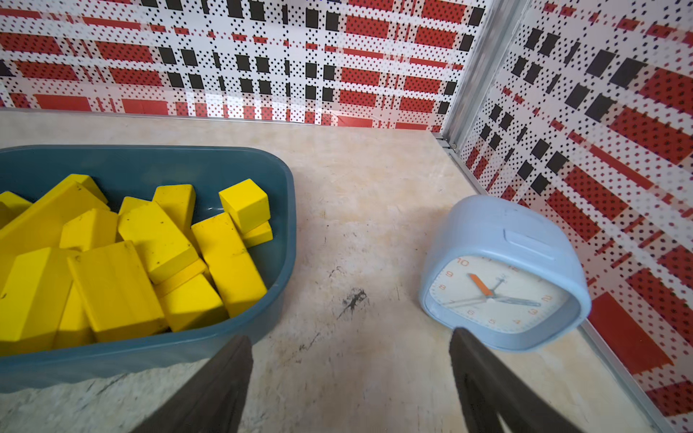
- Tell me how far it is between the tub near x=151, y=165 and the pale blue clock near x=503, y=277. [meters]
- Roughly 0.294 m.
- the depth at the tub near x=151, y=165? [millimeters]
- Roughly 213 mm.
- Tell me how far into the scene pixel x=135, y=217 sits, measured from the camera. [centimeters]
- Roughly 18.9 cm.
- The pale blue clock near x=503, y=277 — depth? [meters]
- Roughly 0.164 m.
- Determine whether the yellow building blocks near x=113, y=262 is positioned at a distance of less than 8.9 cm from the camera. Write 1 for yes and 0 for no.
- 0
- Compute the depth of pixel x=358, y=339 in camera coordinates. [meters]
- Roughly 0.190 m.
